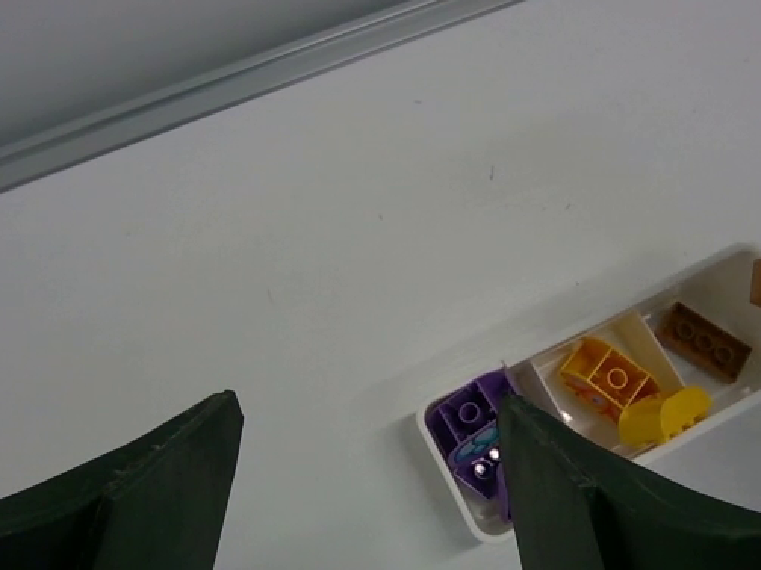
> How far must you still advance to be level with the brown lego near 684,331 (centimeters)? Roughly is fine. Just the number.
20
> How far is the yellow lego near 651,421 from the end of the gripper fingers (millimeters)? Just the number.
270
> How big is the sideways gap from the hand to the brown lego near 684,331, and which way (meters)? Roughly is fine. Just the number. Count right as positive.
+0.22
